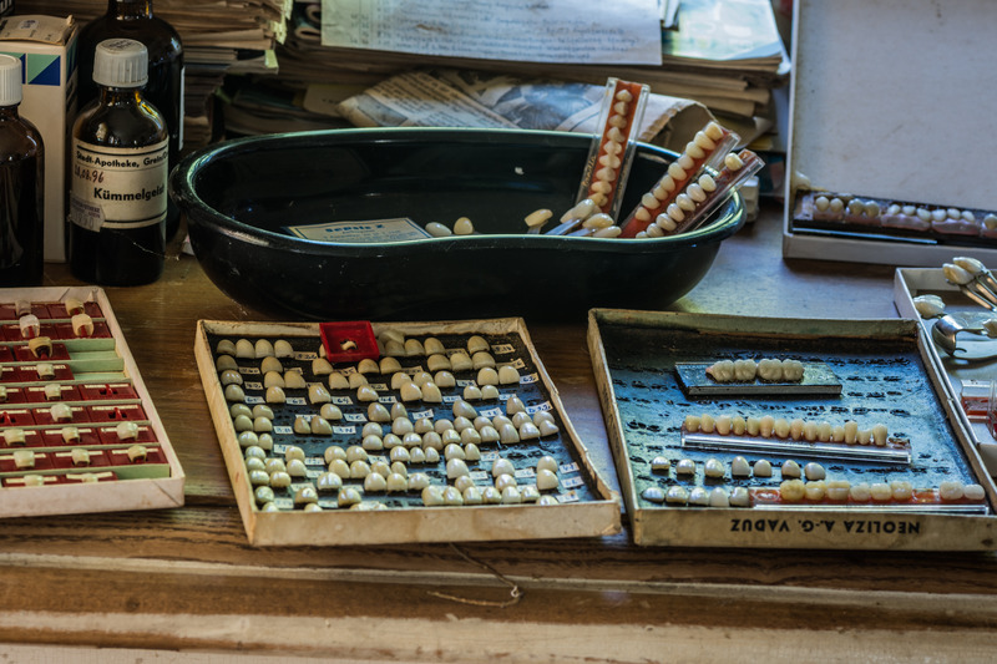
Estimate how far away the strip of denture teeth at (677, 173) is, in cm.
111.3
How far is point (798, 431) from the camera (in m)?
0.998
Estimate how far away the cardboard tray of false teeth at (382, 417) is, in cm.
96.9
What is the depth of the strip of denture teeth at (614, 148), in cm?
113.9
